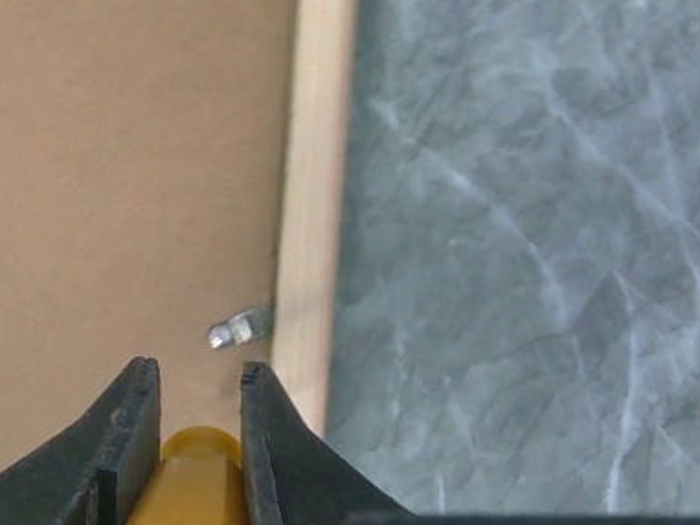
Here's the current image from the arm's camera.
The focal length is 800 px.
Determine whether the surface at (316, 144) is located at a distance greater than 30 centimetres from the camera. (Y/N)
N
I'd like the distance from the camera to the surface at (92, 221). Report lengths in centimeters. Digits only.
22.1
Give me the range from the camera to the surface at (153, 351). Report lengths in centimeters. Digits only.
22.1
I'd like the distance from the camera to the surface at (11, 89). Report lengths in centimeters. Digits only.
22.1
What distance is the surface at (331, 101) from the camera at? Report lengths in centimeters. Digits only.
22.2
Estimate the real-world distance between the surface at (572, 129) and the surface at (331, 101). Report lengths in centimeters. Digits only.
7.1
Depth to the surface at (135, 259), please. Report lengths in centimeters. Digits only.
22.2
